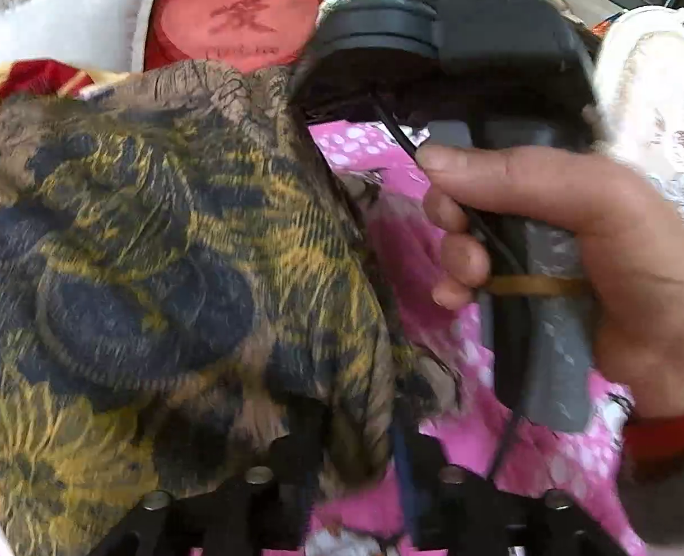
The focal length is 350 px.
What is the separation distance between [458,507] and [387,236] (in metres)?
0.166

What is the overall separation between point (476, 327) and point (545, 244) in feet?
0.551

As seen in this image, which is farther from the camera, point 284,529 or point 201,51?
point 201,51

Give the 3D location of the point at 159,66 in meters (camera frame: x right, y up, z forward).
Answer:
(-0.346, 0.412, 0.499)

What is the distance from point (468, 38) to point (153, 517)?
13.8cm

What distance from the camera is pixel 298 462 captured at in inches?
3.26

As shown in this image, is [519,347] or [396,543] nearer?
[519,347]

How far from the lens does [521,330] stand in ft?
0.321

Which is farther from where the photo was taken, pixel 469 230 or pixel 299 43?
pixel 299 43

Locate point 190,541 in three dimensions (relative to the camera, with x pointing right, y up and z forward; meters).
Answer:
(-0.039, -0.063, 0.060)

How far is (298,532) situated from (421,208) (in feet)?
0.739

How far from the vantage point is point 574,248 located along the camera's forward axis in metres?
0.084

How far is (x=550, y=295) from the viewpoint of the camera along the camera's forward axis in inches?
3.46

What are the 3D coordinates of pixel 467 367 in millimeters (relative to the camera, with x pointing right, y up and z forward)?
(88, -62, 225)

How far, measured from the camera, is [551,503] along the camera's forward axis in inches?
2.26

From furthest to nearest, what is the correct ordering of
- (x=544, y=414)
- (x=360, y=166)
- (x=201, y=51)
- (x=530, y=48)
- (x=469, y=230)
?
(x=201, y=51)
(x=360, y=166)
(x=469, y=230)
(x=544, y=414)
(x=530, y=48)

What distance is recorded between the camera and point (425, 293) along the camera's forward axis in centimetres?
22.4

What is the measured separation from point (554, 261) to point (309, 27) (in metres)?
0.671

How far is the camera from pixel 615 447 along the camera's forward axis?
8.59 inches

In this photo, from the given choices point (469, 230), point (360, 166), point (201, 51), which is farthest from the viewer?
point (201, 51)

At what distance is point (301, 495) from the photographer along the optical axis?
73mm

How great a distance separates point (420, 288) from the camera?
0.222 metres
